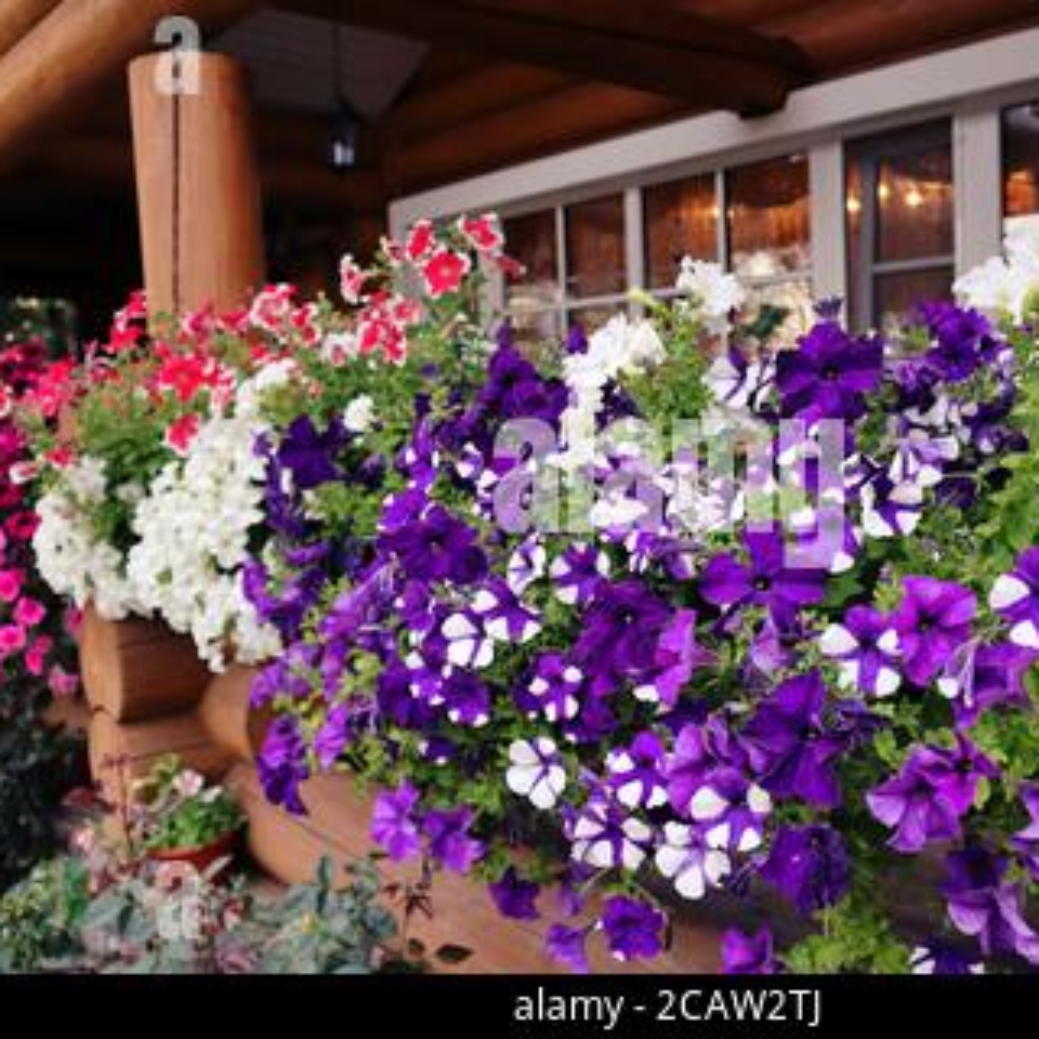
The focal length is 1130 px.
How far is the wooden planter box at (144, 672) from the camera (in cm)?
238.3
